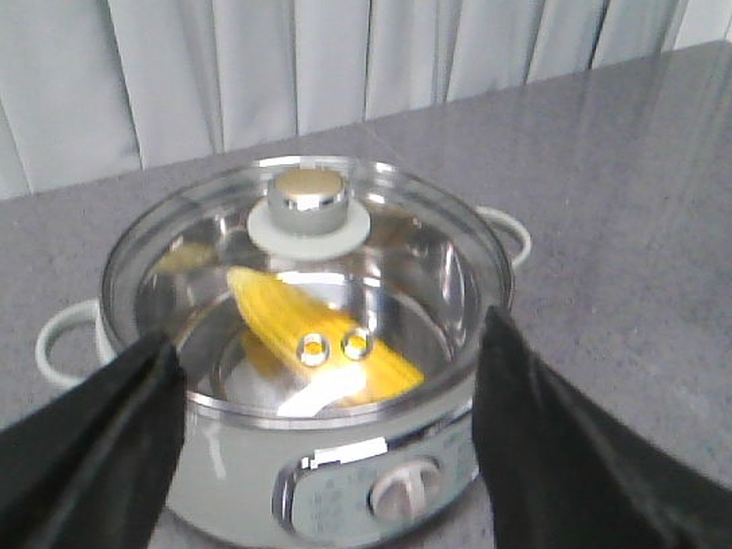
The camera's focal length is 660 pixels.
> Let me know the depth of the spot at column 606, row 298. (in inches) Leave out the unit.
22.9
> The spot at column 355, row 39 closer than 20 inches to the lens? (yes/no)
No.
> Does the gap between the lens and the spot at column 427, row 218 exceed 30 inches? (yes/no)
No.
> Length of the straight line joining the spot at column 347, row 43 and the spot at column 435, row 475? (in inches) Leave out the unit.
22.2
